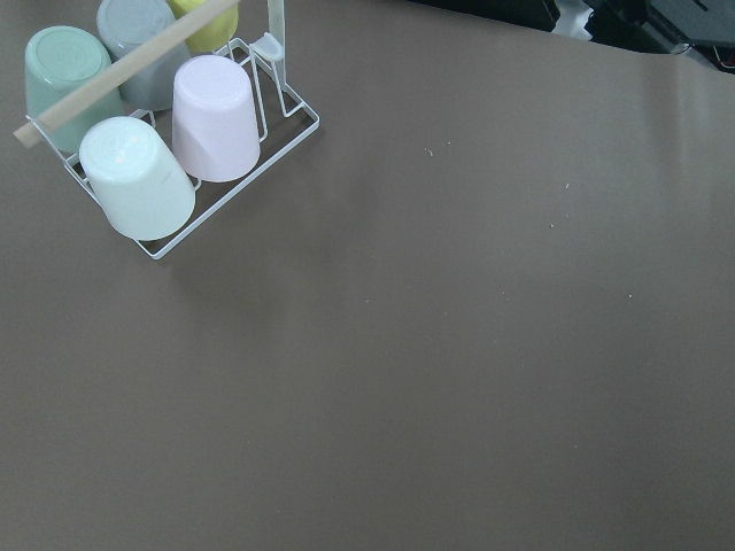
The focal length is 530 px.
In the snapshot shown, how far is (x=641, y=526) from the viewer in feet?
1.783

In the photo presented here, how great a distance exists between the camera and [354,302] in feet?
1.813

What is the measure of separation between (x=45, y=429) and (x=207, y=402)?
0.470 feet

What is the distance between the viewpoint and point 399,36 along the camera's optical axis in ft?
2.085

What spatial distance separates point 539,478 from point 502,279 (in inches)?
8.15

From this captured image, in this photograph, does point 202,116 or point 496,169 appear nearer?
point 202,116

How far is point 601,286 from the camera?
0.599m

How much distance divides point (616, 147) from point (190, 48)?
0.490 meters

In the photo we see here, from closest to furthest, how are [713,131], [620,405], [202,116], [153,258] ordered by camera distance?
[202,116], [153,258], [620,405], [713,131]

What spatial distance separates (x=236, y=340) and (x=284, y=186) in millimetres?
170

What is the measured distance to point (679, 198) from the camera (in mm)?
641

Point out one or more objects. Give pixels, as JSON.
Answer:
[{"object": "cup rack", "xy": [172, 126]}]

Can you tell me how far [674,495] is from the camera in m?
0.556

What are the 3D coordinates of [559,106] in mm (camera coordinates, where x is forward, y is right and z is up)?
(646, 232, 209)

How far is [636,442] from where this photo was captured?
0.563 metres

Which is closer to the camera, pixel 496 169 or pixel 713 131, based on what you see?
pixel 496 169

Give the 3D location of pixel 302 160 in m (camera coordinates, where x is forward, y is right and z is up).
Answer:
(0.581, -0.071, 0.129)

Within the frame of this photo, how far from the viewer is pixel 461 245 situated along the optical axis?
585mm
